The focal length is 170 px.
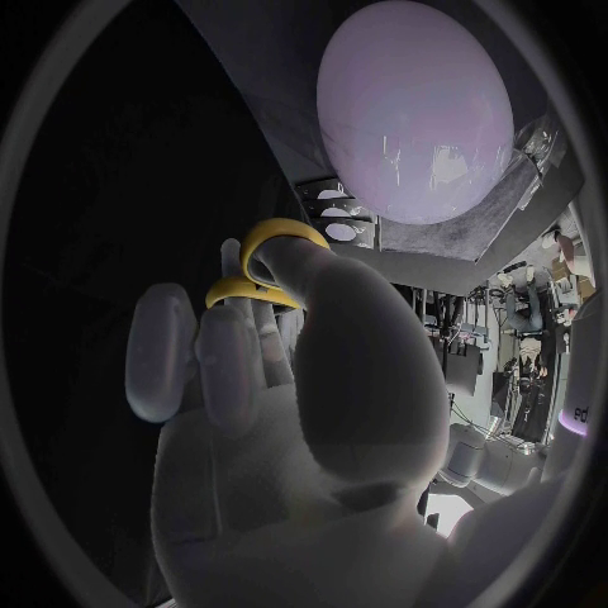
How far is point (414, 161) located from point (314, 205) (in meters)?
0.315

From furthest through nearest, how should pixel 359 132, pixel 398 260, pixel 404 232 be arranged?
pixel 398 260, pixel 404 232, pixel 359 132

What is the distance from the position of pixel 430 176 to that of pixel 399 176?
21 mm

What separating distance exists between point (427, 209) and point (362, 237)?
1.142 feet

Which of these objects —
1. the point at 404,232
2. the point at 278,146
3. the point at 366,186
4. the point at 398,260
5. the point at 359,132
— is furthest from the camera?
the point at 398,260

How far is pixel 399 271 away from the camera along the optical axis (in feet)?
1.739

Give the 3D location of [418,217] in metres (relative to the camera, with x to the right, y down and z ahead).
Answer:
(0.096, -0.056, 0.111)

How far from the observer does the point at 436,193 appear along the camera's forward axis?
0.086 m

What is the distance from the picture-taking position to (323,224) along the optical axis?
419 millimetres

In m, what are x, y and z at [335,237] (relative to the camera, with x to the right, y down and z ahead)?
(0.099, -0.149, 0.462)

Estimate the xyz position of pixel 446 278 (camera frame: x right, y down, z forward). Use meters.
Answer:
(0.487, -0.067, 0.442)

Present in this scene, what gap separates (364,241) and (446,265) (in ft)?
0.866

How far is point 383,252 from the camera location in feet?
1.523

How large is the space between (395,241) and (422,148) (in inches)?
15.08

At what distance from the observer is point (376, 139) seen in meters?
0.080

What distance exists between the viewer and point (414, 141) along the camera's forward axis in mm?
66

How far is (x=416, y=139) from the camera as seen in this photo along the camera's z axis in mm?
65

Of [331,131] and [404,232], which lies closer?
[331,131]

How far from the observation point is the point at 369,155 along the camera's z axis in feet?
0.299

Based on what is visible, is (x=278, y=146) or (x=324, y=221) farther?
(x=324, y=221)

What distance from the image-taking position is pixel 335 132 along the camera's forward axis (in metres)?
0.098

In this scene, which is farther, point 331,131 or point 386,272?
point 386,272
